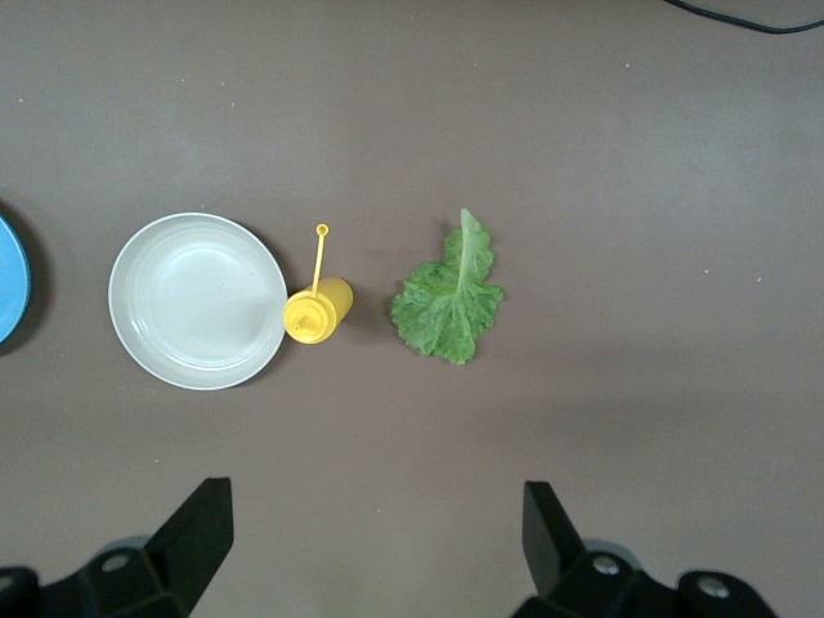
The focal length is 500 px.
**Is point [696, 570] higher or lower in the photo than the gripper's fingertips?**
Lower

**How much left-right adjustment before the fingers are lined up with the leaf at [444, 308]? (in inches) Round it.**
Right by 2 inches

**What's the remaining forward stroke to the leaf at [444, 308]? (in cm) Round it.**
Approx. 40 centimeters

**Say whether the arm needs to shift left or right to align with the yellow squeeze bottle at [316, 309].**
Left

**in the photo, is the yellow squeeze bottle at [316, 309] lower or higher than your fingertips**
Higher

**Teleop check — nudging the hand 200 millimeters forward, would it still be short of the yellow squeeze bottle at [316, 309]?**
Yes

